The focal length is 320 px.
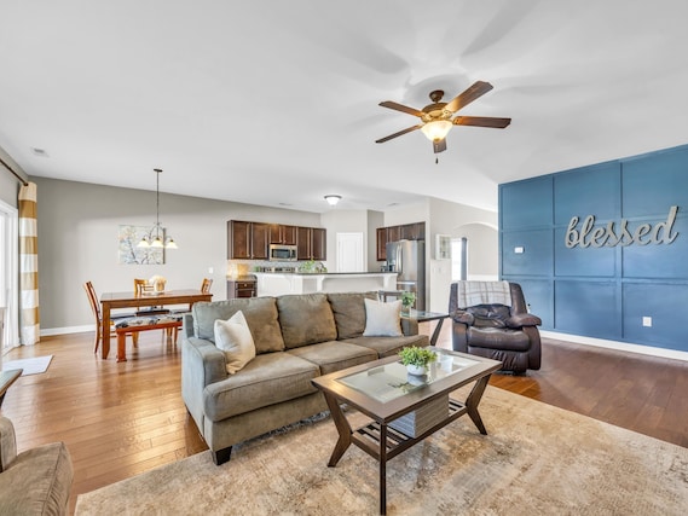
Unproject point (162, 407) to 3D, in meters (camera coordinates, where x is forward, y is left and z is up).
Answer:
(2.67, 1.50, -1.24)

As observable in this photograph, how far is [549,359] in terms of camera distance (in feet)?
13.0

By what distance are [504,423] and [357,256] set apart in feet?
19.8

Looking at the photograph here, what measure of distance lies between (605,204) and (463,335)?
3.06 metres

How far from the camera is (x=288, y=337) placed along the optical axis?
289 cm

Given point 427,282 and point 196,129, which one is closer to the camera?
point 196,129

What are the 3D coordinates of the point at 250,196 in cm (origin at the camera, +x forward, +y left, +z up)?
(675, 195, 129)

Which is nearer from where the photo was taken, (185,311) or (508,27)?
(508,27)

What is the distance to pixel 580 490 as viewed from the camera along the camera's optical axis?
168 cm

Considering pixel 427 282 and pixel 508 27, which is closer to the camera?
pixel 508 27

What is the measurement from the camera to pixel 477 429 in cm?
228

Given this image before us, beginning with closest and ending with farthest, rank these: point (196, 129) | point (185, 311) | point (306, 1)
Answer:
1. point (306, 1)
2. point (196, 129)
3. point (185, 311)

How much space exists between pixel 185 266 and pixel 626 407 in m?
6.95

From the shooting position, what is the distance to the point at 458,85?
99.7 inches

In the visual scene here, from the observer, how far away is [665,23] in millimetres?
1887

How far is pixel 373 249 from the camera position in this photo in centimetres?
827

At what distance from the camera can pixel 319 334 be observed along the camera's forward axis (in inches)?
120

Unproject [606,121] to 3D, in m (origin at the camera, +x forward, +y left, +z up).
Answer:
(3.23, -2.66, 1.38)

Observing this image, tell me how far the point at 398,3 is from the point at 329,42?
50 cm

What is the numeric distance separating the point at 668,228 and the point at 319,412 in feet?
15.8

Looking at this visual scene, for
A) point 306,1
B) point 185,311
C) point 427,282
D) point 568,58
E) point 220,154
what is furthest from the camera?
point 427,282

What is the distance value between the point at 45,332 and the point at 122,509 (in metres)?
5.37

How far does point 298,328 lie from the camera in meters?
2.94
